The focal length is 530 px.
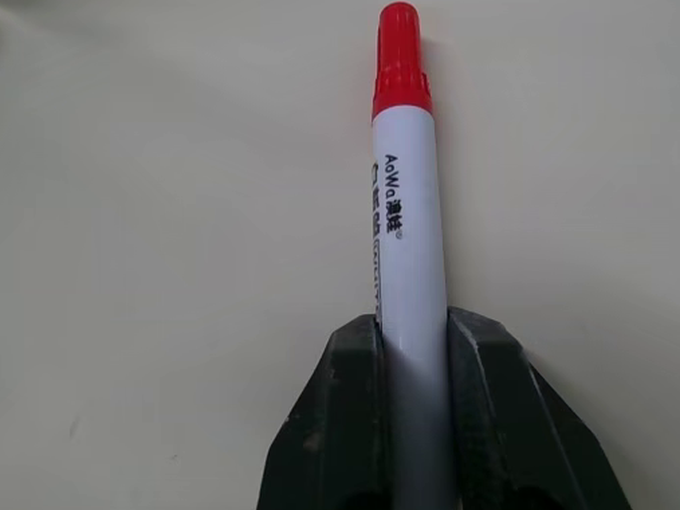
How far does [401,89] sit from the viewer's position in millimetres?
115

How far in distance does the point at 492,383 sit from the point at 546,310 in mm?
46

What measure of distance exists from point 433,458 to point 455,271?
0.045 meters

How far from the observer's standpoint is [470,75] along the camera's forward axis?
0.134 meters

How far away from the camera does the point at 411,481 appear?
8.0 centimetres

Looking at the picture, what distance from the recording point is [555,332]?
10.6cm

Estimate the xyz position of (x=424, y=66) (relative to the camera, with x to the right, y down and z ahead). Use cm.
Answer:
(2.2, -4.8, 13.6)

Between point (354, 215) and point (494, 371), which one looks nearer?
point (494, 371)

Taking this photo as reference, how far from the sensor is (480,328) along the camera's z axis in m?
0.084

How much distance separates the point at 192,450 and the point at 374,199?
61 mm

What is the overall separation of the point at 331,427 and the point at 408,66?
0.277 feet

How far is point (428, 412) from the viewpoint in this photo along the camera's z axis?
8.3 cm

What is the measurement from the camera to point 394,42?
122mm

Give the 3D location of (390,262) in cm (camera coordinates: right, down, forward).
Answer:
(0.9, 0.1, 9.7)

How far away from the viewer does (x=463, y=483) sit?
2.99 inches

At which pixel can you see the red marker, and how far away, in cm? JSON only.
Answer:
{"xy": [401, 219], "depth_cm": 10.0}

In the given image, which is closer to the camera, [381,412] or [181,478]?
[381,412]

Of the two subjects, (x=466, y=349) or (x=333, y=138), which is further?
(x=333, y=138)
